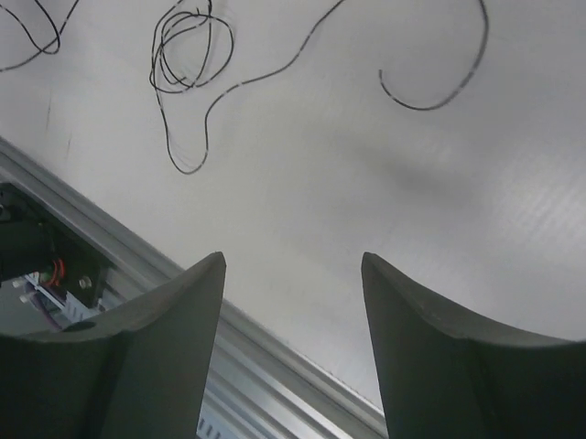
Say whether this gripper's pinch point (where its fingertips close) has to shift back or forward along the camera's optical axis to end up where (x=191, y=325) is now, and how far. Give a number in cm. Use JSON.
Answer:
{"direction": "back", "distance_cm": 4.6}

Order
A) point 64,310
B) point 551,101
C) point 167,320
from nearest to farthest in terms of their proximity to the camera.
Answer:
point 167,320, point 551,101, point 64,310

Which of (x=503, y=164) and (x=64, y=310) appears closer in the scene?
(x=503, y=164)

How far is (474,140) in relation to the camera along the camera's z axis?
230 millimetres

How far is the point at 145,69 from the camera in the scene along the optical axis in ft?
1.074

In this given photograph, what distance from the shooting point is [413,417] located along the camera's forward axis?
0.290 ft

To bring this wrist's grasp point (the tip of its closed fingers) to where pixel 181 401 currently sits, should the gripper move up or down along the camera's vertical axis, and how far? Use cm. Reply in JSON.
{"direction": "down", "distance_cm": 3.1}

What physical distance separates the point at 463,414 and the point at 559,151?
8.22 inches

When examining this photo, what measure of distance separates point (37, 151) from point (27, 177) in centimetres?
4.2

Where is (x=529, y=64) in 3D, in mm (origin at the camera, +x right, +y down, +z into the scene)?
(139, -94, 210)

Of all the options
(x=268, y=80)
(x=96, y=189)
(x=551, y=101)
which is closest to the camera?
(x=551, y=101)

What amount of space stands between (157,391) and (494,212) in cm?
22.8

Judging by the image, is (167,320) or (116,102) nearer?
(167,320)

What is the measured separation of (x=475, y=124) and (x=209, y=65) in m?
0.214

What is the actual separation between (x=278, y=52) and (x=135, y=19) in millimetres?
151

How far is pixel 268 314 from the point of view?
0.322 meters

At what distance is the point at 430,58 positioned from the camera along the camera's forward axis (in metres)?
0.232

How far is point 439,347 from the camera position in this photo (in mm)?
73

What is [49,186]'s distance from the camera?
41.9 centimetres

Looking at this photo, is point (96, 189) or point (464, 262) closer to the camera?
point (464, 262)

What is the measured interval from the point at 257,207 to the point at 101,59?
0.220 metres

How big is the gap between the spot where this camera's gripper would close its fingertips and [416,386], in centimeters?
7.4

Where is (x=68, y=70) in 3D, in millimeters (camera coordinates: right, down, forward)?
(-237, -157, 367)

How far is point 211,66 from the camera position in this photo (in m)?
0.300

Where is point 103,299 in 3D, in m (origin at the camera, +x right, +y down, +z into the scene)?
(-0.227, 0.091, 0.416)

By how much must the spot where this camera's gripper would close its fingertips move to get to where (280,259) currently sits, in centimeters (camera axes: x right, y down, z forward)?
(-1.1, 1.4, 15.6)

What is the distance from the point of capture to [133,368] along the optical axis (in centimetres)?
6.7
